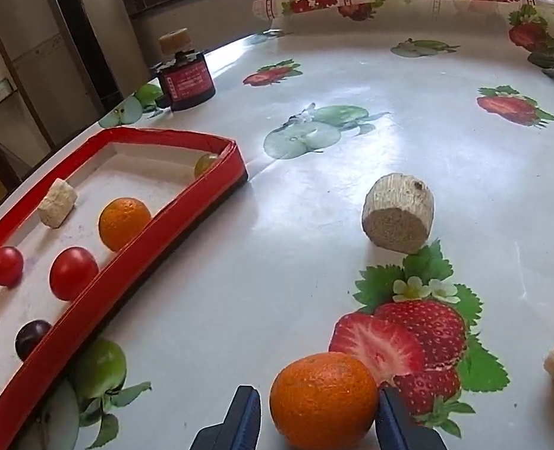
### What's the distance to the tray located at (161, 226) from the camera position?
7.7 inches

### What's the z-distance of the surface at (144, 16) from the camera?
68.8 inches

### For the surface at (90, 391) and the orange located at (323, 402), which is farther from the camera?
the surface at (90, 391)

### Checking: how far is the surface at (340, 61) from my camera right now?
16.1 inches

